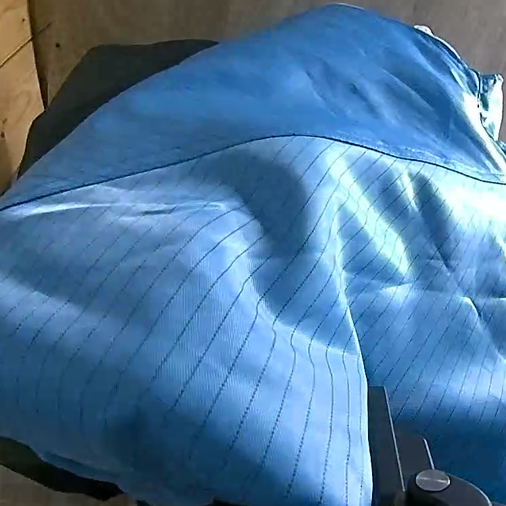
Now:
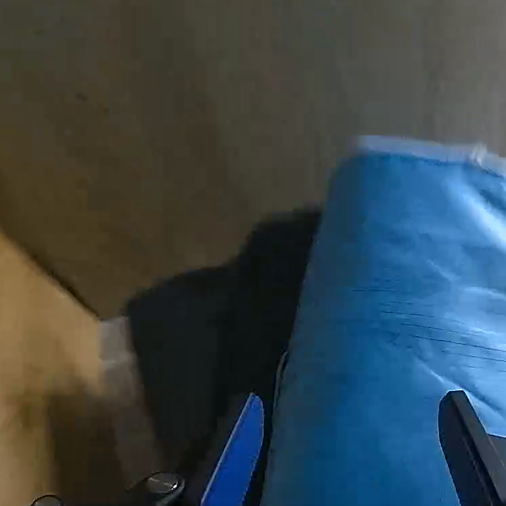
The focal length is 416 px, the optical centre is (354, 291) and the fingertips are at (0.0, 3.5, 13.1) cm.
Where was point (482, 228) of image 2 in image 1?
[411, 52]
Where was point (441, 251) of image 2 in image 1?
[364, 41]
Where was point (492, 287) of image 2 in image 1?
[402, 80]
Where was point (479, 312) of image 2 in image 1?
[383, 87]
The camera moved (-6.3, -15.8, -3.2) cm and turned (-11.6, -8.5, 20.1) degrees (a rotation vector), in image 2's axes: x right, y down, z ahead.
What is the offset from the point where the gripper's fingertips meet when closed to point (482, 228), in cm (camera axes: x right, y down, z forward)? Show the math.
Same point in image 1: (411, 52)
Lens distortion: too large to triangulate
Depth ≈ 23.6 cm
Right of the camera ≈ 7.6 cm
Down from the camera ≈ -3.7 cm
From the fingertips = (right, down, depth) − fingertips = (7.6, -3.7, 23.6) − (0.0, 3.5, 13.1) = (7.6, -7.2, 10.5) cm
Between the fingers? no
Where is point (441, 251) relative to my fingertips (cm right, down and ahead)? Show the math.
Same point in image 1: (364, 41)
Lens distortion: too large to triangulate
Depth ≈ 23.1 cm
Right of the camera = (x − centre x) × depth ÷ focal length = (441 − 354) × 23.1 ÷ 416 = 4.8 cm
Down from the camera = (y − centre y) × depth ÷ focal length = (251 − 291) × 23.1 ÷ 416 = -2.2 cm
From the fingertips = (right, down, depth) − fingertips = (4.8, -2.2, 23.1) − (0.0, 3.5, 13.1) = (4.8, -5.7, 10.0) cm
Between the fingers? no
